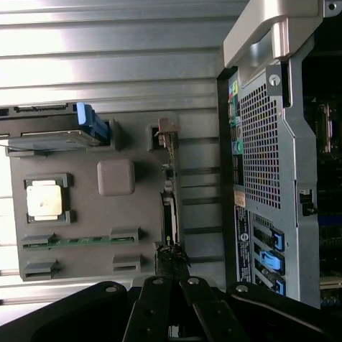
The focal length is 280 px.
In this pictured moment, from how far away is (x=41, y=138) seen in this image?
9.02 inches

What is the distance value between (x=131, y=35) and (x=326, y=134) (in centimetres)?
28.1

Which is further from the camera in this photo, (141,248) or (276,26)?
(141,248)

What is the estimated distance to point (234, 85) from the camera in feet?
1.10

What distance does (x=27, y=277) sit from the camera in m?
0.34

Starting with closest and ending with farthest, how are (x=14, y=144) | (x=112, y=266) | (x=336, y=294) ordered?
(x=14, y=144) < (x=112, y=266) < (x=336, y=294)

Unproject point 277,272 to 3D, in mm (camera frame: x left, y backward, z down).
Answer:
(-92, -246, 88)

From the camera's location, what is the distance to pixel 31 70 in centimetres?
35.7

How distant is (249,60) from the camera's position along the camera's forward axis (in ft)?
0.93

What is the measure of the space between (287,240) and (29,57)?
0.36 metres

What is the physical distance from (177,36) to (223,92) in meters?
0.10

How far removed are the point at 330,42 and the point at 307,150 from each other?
19.3 cm

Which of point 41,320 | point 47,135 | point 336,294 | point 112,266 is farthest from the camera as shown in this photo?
point 336,294

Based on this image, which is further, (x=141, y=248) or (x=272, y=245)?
(x=141, y=248)

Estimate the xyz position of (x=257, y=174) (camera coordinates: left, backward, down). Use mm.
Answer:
(-86, -285, 4)

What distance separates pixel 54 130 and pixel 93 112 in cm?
3.2

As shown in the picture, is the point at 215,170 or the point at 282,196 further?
the point at 215,170

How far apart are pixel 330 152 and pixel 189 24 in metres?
0.25

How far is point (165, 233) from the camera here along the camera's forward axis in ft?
0.96

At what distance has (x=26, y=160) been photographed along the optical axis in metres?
0.35

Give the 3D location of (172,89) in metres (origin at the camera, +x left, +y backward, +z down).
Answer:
(-0.002, -0.370, -0.106)

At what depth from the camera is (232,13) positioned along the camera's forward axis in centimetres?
37.2

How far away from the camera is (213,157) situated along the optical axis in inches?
14.82
